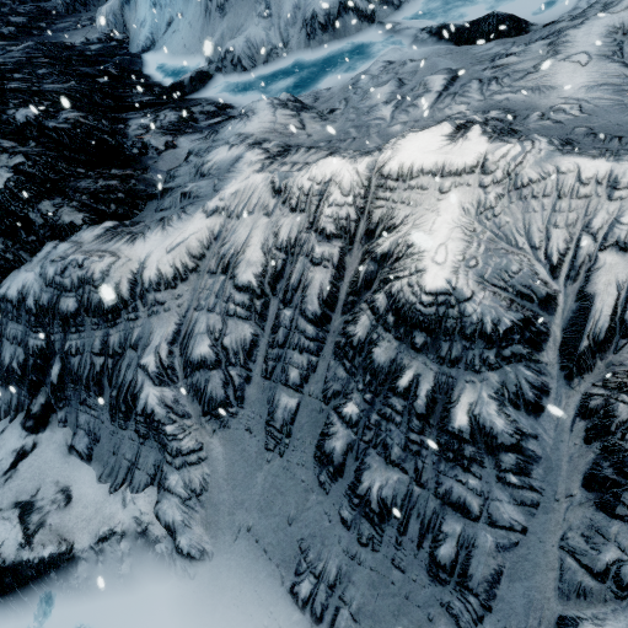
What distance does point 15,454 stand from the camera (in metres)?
4.90

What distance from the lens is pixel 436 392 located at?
280 centimetres

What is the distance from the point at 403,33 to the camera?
7571 millimetres

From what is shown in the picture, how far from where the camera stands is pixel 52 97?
25.1 ft

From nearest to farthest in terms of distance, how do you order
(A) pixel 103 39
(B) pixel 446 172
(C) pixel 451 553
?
(C) pixel 451 553, (B) pixel 446 172, (A) pixel 103 39

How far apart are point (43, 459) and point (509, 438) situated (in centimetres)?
526

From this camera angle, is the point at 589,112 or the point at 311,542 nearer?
the point at 311,542

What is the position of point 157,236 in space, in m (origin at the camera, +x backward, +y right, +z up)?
(-4.70, -1.86, 0.92)

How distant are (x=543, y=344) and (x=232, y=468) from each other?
2931 millimetres

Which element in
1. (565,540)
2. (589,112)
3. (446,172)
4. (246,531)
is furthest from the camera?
(589,112)

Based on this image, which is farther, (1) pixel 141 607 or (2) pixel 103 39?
(2) pixel 103 39

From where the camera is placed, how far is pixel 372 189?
346 centimetres

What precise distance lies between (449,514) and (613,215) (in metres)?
2.31

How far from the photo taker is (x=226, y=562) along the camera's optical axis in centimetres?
361

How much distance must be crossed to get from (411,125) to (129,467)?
5.11 metres

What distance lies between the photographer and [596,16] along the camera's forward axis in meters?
4.71

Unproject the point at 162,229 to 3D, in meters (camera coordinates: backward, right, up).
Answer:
(-4.76, -1.83, 1.02)

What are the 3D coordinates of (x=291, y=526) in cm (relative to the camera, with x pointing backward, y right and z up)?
(-343, -20, -188)

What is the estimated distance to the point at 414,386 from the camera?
9.33 feet

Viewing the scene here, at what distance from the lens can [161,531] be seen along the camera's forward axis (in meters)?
3.89

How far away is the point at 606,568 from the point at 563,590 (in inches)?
11.5

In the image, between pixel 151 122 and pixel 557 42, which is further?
pixel 151 122

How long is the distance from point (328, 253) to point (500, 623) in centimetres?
295
